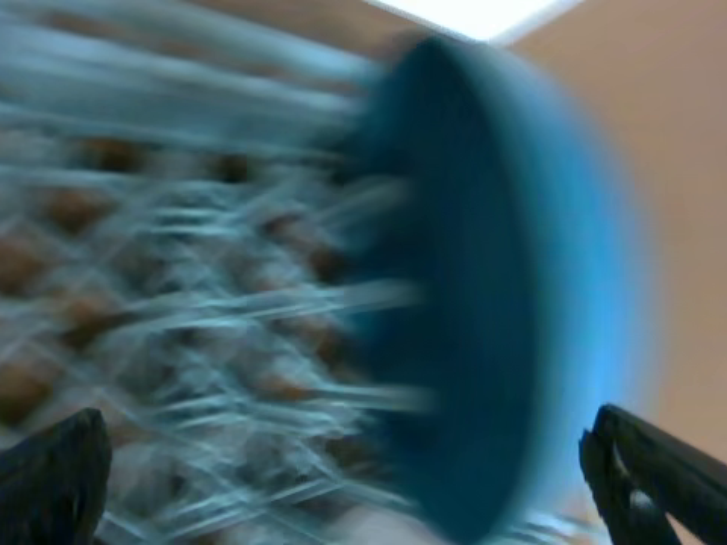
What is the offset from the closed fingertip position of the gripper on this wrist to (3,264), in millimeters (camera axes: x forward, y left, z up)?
(110, 152, 38)

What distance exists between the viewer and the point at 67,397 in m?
0.21

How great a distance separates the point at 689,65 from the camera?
362 mm

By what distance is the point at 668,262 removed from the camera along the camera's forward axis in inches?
14.65

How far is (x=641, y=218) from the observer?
383mm

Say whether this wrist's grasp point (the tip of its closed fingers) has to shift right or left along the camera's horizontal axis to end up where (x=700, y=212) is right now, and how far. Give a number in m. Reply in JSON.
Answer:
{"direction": "right", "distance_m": 0.243}

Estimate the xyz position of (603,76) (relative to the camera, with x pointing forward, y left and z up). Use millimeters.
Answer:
(404, -193, 159)

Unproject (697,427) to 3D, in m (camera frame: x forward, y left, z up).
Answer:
(0.364, -0.240, -0.112)

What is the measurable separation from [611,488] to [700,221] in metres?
0.34

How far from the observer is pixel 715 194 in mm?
350

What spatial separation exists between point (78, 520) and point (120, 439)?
153mm

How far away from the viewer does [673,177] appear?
1.208 ft

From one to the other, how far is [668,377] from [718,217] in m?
0.12

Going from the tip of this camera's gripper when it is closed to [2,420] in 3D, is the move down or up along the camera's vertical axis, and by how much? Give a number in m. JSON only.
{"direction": "down", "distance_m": 0.026}

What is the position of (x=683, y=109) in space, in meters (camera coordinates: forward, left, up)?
(0.363, -0.231, 0.118)

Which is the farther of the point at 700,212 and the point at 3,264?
the point at 700,212

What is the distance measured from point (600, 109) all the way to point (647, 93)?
3.4 centimetres

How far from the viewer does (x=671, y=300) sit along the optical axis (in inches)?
14.63

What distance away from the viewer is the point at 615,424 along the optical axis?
84 millimetres

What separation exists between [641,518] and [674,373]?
1.143ft

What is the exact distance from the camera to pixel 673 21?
1.214 ft

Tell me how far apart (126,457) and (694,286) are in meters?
0.38
